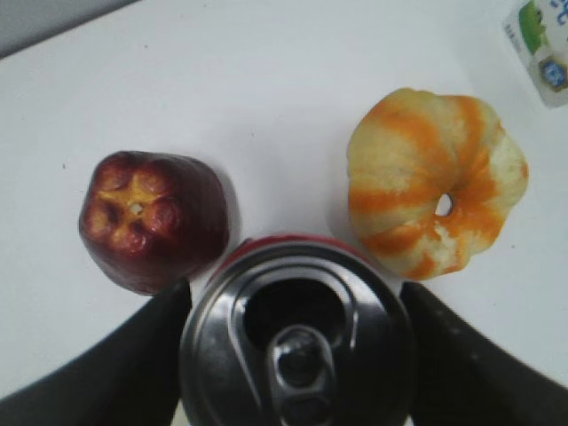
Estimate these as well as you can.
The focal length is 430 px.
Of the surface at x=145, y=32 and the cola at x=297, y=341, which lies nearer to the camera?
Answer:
The cola at x=297, y=341.
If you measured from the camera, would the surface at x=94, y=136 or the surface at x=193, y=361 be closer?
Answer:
The surface at x=193, y=361.
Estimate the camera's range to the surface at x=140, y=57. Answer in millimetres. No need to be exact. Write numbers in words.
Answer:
Two hundred sixty-three millimetres.
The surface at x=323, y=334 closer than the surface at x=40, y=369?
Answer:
Yes.
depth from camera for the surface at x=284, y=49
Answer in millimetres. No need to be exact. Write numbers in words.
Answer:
Two hundred seventy millimetres.
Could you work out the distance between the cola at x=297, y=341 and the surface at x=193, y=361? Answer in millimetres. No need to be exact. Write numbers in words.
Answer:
Twenty-three millimetres.
